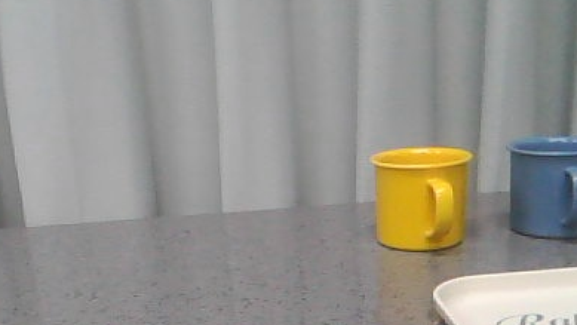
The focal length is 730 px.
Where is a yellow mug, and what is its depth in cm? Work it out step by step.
Pixel: (420, 180)
Edge pixels: (377, 198), (466, 198)
Size in pixels = 466 - 377 = 89 px
Actual size ≈ 6.6 cm
Distance = focal length * actual size / size in pixels = 730 * 6.6 / 89 = 54.1 cm
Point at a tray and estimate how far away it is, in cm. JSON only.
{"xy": [518, 321], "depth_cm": 40.9}
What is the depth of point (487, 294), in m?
0.446
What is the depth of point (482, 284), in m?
0.448
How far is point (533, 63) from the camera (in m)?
0.685
